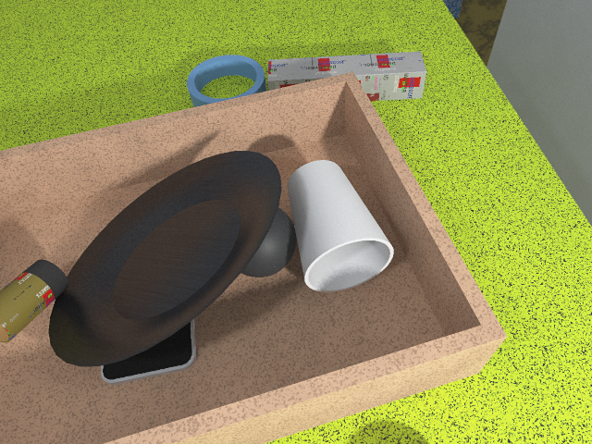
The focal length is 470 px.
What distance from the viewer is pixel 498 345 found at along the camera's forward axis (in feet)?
1.040

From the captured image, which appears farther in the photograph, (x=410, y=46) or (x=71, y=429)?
(x=410, y=46)

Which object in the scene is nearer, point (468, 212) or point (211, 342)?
point (211, 342)

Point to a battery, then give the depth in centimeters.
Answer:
[20,301], 35.9 centimeters

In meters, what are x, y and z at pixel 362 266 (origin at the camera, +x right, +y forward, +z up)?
(0.059, 0.412, -0.040)

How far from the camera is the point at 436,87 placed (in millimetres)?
572

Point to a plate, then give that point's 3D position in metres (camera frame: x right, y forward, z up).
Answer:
(165, 258), at (-0.109, 0.392, -0.030)

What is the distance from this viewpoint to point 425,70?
531 mm

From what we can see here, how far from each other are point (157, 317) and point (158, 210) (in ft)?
0.470

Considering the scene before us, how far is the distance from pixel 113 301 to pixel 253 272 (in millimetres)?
116

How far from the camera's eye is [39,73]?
2.092 ft

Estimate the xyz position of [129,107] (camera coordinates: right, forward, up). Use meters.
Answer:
(-0.206, 0.584, 0.141)

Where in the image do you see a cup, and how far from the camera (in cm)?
[333,227], 36.1 cm

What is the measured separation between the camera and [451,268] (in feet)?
1.109

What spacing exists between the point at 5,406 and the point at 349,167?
372 millimetres

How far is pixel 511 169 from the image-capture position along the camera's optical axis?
0.487 m

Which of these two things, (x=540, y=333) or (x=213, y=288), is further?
(x=540, y=333)

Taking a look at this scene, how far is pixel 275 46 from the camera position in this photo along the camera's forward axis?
642 mm

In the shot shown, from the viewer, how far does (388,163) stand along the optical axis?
409 mm

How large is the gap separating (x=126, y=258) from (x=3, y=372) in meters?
0.131
